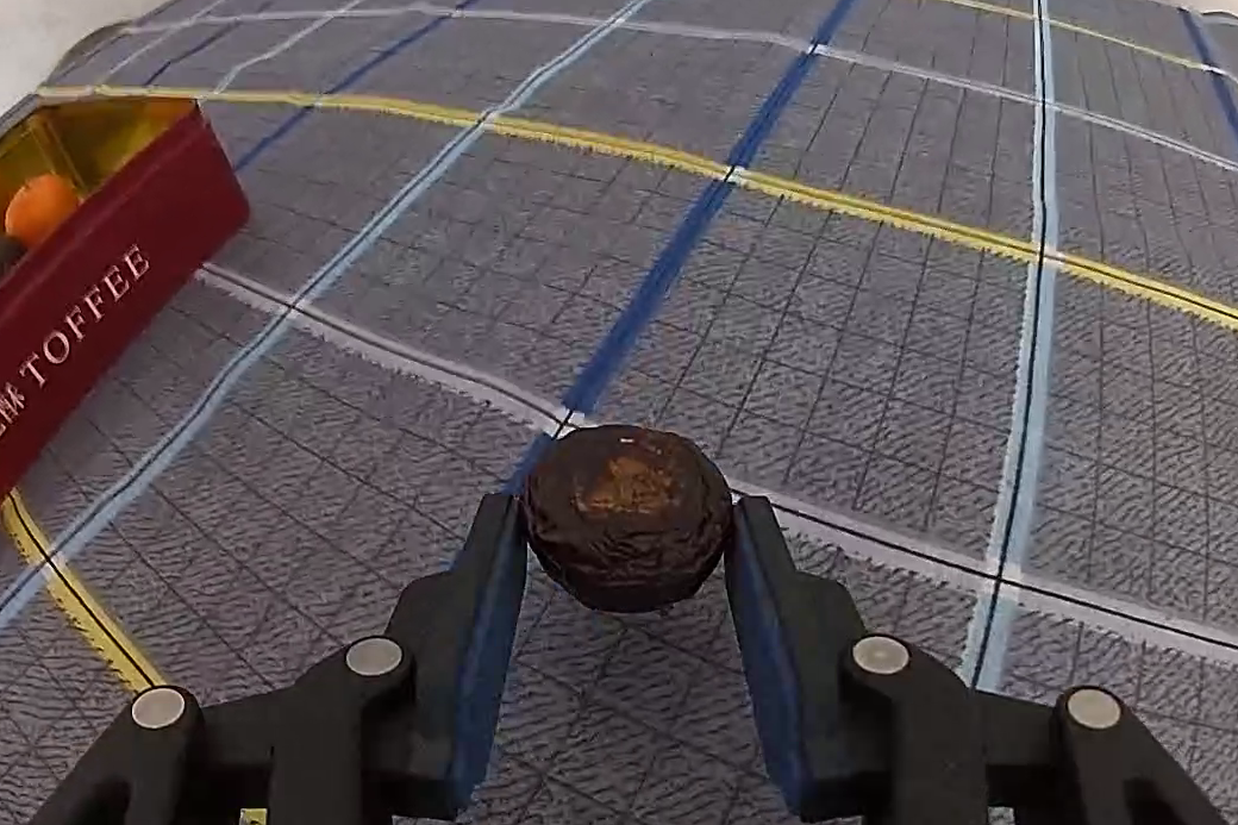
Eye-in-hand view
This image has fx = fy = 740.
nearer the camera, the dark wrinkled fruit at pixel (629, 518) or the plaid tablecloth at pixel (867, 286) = dark wrinkled fruit
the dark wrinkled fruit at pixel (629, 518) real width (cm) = 3.3
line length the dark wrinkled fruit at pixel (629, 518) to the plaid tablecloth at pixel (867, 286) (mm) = 112
